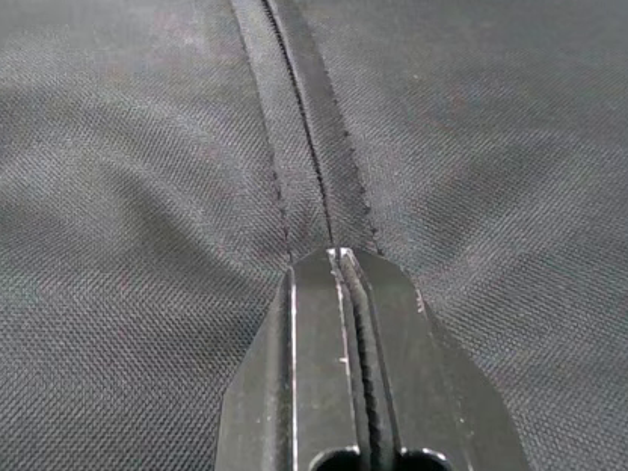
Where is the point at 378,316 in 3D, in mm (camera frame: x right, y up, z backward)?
(8, -10, -72)

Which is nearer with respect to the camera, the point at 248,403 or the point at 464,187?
the point at 248,403

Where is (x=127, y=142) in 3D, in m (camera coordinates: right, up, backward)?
(-0.039, 0.019, -0.121)

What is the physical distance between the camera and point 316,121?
0.12m

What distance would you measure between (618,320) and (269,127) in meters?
0.07

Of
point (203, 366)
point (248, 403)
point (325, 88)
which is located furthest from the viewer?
point (325, 88)

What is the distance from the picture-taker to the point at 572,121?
13.1cm

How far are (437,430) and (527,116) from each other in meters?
0.09

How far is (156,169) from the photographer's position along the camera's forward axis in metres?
0.12

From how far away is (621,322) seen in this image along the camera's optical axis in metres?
0.10

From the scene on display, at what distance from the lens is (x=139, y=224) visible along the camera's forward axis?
0.360ft

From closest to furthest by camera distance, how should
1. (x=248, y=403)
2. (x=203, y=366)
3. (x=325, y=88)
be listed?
1. (x=248, y=403)
2. (x=203, y=366)
3. (x=325, y=88)

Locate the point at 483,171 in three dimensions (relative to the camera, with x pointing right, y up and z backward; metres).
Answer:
(0.033, 0.013, -0.118)

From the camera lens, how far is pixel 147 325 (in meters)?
0.10

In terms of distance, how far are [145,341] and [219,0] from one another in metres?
0.10

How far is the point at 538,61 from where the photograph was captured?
0.15 metres

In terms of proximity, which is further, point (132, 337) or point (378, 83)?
point (378, 83)

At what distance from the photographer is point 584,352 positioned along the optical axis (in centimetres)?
9.7

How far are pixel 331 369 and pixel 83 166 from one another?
2.97 inches

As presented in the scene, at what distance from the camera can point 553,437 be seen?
0.290 ft

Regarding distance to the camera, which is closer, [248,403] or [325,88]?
[248,403]

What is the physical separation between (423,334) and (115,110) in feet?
0.29

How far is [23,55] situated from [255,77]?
5.9 centimetres
